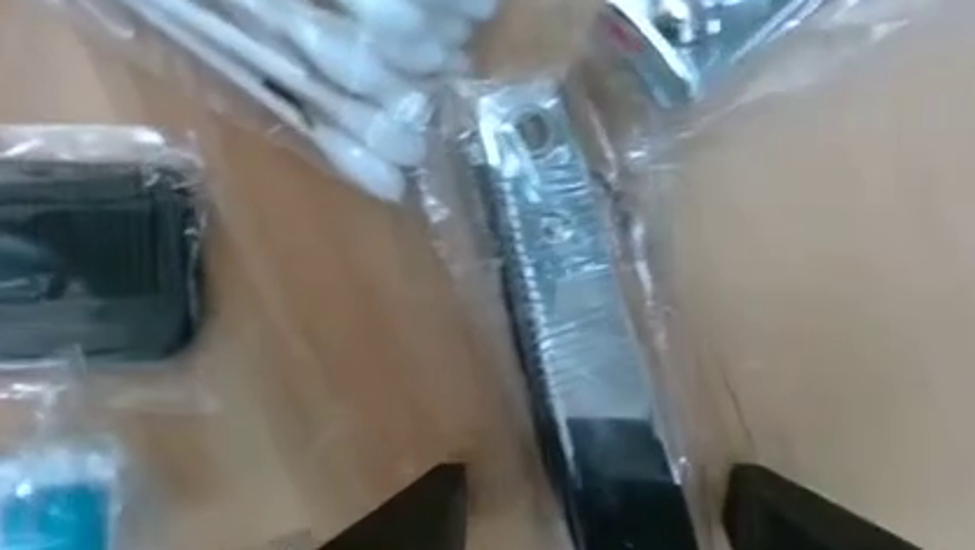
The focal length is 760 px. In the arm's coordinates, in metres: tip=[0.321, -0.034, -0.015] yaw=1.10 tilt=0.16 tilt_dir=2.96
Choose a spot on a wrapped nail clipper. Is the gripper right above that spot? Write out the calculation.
Wrapped nail clipper: pixel (588, 443)
Where the gripper would land: (601, 494)
Error right in the image ≈ -0.003 m
Error up in the image ≈ 0.010 m
Image right, in the arm's axes = (cos(yaw), sin(yaw)) = (cos(1.10), sin(1.10)) = (0.454, 0.891)
Image up, in the arm's axes = (-sin(yaw), cos(yaw)) = (-0.891, 0.454)
Move = error right × image right + error up × image up = -0.003 × (0.454, 0.891) + 0.010 × (-0.891, 0.454) = (-0.010, 0.002) m
New position = tip + move = (0.321, -0.034) + (-0.010, 0.002) = (0.311, -0.032) m
Distance to move = √((-0.010)² + 0.002²) = 0.010 m
Lined up (within 0.02 m)? 0.010 < 0.02, so yes
